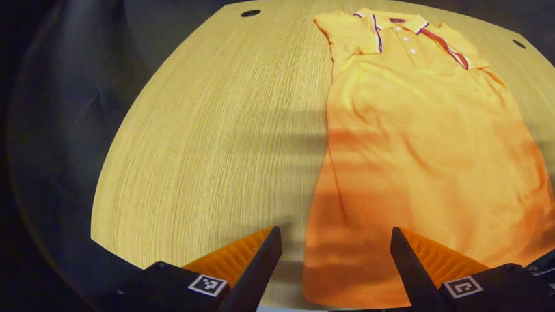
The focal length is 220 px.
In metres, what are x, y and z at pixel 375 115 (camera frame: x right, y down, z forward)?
(0.111, -0.053, 0.229)

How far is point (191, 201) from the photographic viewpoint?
0.236 meters

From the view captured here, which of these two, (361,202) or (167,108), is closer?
(361,202)

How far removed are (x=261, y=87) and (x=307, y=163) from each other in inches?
6.08

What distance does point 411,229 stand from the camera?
0.538 feet

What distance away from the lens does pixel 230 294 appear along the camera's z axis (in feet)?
0.248

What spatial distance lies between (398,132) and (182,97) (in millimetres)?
333

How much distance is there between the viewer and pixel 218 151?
0.261m

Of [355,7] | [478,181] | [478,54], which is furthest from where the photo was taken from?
[355,7]

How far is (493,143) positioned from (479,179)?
6.9 cm

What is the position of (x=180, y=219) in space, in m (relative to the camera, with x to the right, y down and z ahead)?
(-0.116, 0.082, 0.228)

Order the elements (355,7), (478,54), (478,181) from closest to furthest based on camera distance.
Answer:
(478,181)
(478,54)
(355,7)

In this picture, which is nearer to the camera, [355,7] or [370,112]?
[370,112]

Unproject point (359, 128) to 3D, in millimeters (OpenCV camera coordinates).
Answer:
(90, -35, 227)

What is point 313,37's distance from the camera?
35.3cm

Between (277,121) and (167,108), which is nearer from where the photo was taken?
(277,121)

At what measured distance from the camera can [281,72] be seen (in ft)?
1.030

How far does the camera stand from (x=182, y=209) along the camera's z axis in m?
0.233

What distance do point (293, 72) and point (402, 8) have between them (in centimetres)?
44.4

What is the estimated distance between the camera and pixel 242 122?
0.904ft

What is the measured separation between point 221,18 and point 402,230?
69.4cm

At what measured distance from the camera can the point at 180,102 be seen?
0.329 meters

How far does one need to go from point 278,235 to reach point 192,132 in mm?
205
